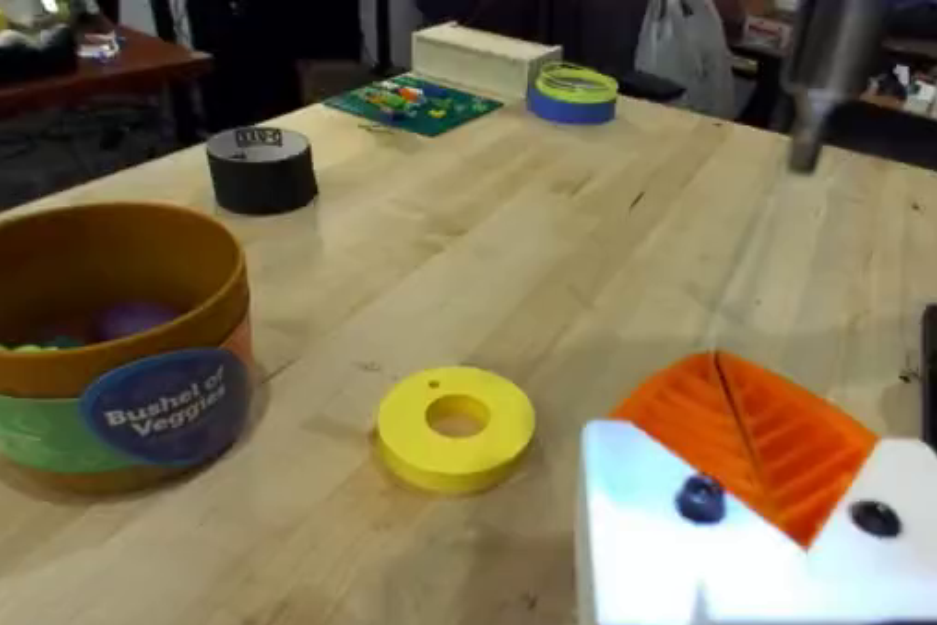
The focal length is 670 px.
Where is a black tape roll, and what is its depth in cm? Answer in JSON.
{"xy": [260, 170], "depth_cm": 57.0}
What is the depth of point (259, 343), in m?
0.445
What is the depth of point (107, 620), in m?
0.285
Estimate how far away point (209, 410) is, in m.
0.334
